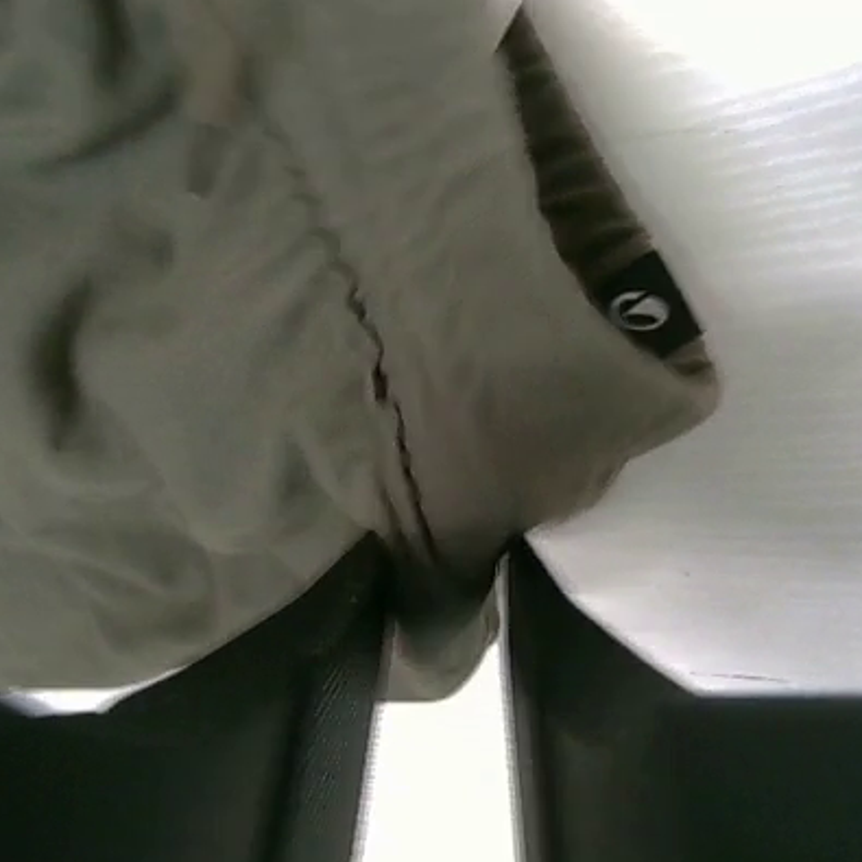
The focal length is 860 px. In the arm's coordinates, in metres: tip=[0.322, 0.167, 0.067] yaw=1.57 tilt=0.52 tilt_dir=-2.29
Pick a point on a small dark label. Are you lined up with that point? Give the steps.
Small dark label: at (640, 306)
Spot straight below the gripper: (477, 501)
Gap right in the image ≈ 0.021 m
Gap up in the image ≈ 0.032 m
Image right, in the arm's axes = (cos(yaw), sin(yaw)) = (cos(1.57), sin(1.57)) = (0.001, 1.000)
Image up, in the arm's axes = (-sin(yaw), cos(yaw)) = (-1.000, 0.001)
Move = gap right · image right + gap up · image up = 0.021 · (0.001, 1.000) + 0.032 · (-1.000, 0.001) = (-0.032, 0.021) m
New position = tip + move = (0.322, 0.167) + (-0.032, 0.021) = (0.290, 0.188) m
Length of the move = √((-0.032)² + 0.021²) = 0.038 m
Lined up (within 0.02 m)? 0.038 ≥ 0.02, so no
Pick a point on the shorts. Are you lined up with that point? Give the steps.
Shorts: at (175, 284)
Spot straight below the gripper: (477, 501)
Gap right in the image ≈ -0.082 m
Gap up in the image ≈ 0.023 m
Image right, in the arm's axes = (cos(yaw), sin(yaw)) = (cos(1.57), sin(1.57)) = (0.001, 1.000)
Image up, in the arm's axes = (-sin(yaw), cos(yaw)) = (-1.000, 0.001)
Move = gap right · image right + gap up · image up = -0.082 · (0.001, 1.000) + 0.023 · (-1.000, 0.001) = (-0.023, -0.082) m
New position = tip + move = (0.322, 0.167) + (-0.023, -0.082) = (0.299, 0.085) m
Length of the move = √((-0.023)² + (-0.082)²) = 0.085 m
Lined up (within 0.02 m)? 0.085 ≥ 0.02, so no
